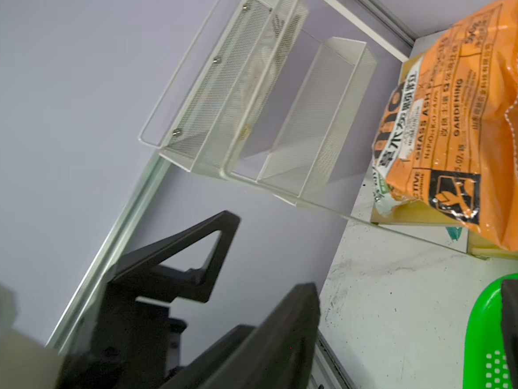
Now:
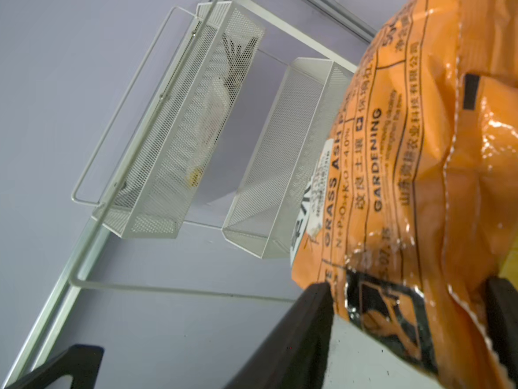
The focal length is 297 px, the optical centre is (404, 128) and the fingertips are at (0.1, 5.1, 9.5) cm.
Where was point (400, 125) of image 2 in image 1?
[474, 89]
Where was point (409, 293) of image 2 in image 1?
[473, 177]
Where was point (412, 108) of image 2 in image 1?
[483, 80]
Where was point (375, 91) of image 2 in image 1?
[458, 69]
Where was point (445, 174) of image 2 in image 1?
[506, 115]
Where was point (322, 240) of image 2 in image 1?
[413, 157]
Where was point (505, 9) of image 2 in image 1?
out of view
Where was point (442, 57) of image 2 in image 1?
[504, 53]
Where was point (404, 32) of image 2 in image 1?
[481, 37]
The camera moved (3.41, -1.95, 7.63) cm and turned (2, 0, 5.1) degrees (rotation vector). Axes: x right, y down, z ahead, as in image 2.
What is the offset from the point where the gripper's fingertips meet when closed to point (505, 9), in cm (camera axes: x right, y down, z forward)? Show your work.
In image 1: out of view, so can't triangulate
Estimated depth ≈ 8.0 cm
Right of the camera ≈ 2.7 cm
Down from the camera ≈ -3.0 cm
Offset = (right, down, depth) - fingertips = (2.7, -3.0, 8.0) - (0.1, 5.1, 9.5) = (2.6, -8.1, -1.5) cm
If I closed now, would that point be between the fingertips? no
